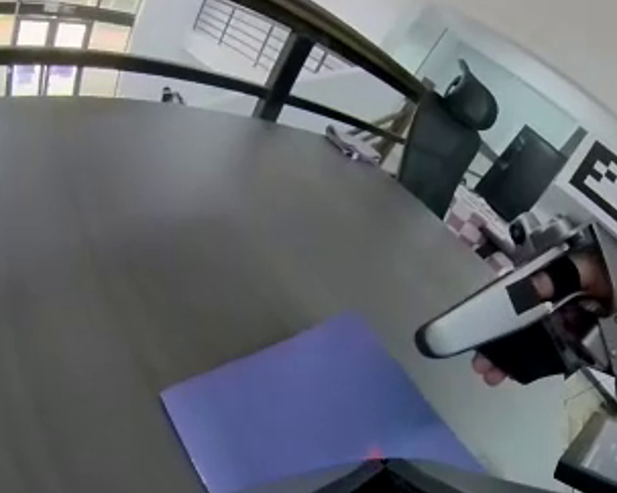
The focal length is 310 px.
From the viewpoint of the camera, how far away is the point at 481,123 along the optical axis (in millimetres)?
1031

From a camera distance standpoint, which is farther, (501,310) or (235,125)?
(235,125)

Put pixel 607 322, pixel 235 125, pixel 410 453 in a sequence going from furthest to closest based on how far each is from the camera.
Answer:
pixel 235 125 > pixel 410 453 > pixel 607 322

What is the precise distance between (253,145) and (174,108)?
0.167 meters

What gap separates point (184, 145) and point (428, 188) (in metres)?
0.844

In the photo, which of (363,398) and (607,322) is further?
(363,398)

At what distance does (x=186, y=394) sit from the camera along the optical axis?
0.186m

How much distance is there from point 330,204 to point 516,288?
1.265 ft

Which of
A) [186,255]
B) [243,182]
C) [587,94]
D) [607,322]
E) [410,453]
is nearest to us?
[607,322]

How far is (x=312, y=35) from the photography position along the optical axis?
70.9cm

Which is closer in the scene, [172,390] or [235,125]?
[172,390]

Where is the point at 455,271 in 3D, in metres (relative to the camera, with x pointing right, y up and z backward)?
(0.275, -0.042, -0.537)

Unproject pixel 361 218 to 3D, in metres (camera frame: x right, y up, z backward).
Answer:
(0.088, 0.048, -0.526)

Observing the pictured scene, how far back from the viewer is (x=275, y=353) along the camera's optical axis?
238mm

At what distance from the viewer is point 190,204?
1.182ft

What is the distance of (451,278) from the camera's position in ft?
1.649

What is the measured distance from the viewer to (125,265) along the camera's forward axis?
0.845 ft

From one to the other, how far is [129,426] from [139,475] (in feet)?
0.099

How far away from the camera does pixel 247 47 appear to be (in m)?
5.021

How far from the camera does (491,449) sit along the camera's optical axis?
0.742 feet

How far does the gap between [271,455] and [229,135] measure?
1.740 feet

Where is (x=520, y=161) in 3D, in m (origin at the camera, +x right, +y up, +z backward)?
(1.096, 0.506, -1.408)

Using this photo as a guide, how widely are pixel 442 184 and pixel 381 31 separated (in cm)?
382.6
